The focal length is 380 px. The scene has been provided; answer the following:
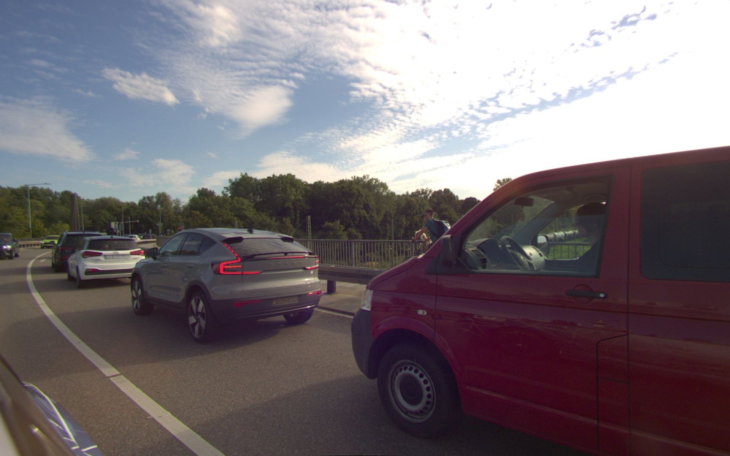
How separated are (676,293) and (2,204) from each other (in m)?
75.1

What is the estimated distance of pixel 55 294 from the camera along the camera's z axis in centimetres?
986

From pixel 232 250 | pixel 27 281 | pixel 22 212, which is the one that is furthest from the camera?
pixel 22 212

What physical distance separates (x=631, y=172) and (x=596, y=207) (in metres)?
0.36

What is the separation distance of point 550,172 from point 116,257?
1207cm

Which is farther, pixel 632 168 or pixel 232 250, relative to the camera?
pixel 232 250

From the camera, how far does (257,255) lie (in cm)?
515

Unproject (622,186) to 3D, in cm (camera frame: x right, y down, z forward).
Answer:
(148, -22, 213)

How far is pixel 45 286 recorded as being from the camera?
11701 millimetres

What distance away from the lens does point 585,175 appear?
2.20 metres

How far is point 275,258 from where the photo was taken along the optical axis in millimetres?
5130

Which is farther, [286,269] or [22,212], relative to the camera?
[22,212]

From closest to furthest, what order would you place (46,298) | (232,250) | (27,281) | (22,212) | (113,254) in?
1. (232,250)
2. (46,298)
3. (113,254)
4. (27,281)
5. (22,212)

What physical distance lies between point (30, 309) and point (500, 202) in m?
9.41

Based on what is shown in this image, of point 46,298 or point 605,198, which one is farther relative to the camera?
point 46,298

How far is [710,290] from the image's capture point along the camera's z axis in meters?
1.72

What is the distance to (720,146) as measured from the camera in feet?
6.11

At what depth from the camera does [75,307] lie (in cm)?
803

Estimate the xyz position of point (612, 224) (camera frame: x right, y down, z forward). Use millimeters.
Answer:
(1353, -10, 2028)

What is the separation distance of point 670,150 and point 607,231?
58 centimetres

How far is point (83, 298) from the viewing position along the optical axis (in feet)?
30.4

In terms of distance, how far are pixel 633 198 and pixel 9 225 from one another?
70401mm

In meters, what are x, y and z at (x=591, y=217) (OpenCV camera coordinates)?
(1.50, -0.06, 2.46)
